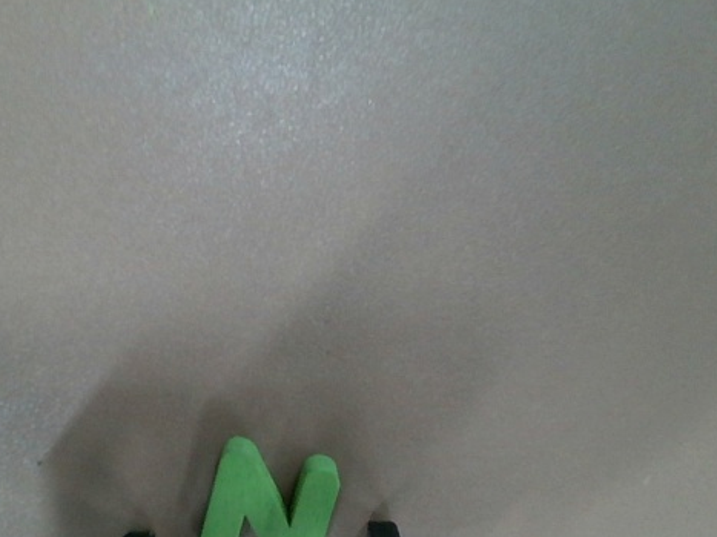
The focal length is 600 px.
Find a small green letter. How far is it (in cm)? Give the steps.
Pixel: (244, 491)
Edges: (211, 499), (328, 527)
Size in pixels = sqrt((328 - 211)^2 + (527 - 499)^2) = 120 px
Actual size: about 2.9 cm
Distance from the camera = focal length * actual size / size in pixels = 600 * 2.9 / 120 = 14.5 cm
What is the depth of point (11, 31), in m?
0.127
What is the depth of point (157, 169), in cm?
13.4
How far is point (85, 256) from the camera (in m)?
0.137
